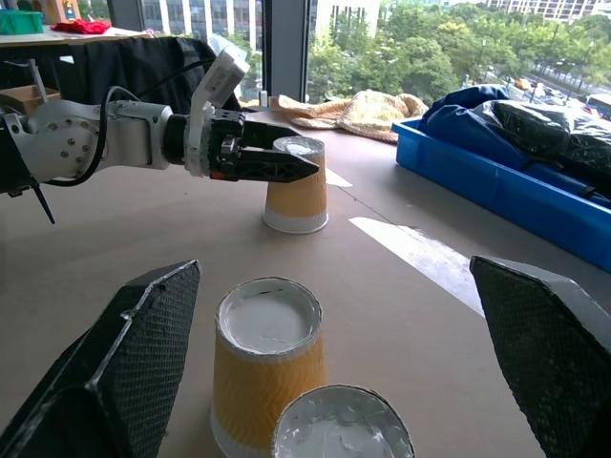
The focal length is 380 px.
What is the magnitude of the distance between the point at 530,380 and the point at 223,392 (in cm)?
14.5

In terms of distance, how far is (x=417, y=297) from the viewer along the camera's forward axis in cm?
31.5

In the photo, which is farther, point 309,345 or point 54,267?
point 54,267

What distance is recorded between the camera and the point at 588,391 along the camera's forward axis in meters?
0.060

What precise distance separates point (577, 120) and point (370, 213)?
231 mm

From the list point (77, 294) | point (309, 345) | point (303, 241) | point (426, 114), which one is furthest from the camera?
point (426, 114)

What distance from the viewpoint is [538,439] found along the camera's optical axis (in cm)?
7.3

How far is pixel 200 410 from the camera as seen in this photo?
0.699 ft

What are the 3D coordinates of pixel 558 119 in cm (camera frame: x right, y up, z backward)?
(27.0, 11.3, -38.9)

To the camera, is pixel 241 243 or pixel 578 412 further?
pixel 241 243

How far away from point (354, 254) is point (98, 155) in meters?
0.244

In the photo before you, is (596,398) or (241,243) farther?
(241,243)

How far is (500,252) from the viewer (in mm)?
373

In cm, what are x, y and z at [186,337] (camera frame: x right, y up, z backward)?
(-2.7, -2.6, -8.9)

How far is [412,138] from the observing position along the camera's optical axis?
0.504m

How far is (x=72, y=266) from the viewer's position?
31.6 cm

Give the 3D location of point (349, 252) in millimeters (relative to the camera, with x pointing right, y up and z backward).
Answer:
(48, -24, -361)

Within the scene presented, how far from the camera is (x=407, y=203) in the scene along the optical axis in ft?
1.483

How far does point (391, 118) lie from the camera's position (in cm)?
68.4

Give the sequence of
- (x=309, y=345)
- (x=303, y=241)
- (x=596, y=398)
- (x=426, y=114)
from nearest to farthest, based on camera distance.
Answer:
(x=596, y=398) → (x=309, y=345) → (x=303, y=241) → (x=426, y=114)

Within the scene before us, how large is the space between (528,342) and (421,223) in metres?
0.350

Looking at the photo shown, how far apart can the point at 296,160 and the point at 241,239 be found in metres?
0.093

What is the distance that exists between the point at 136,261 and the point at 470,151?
1.242 ft
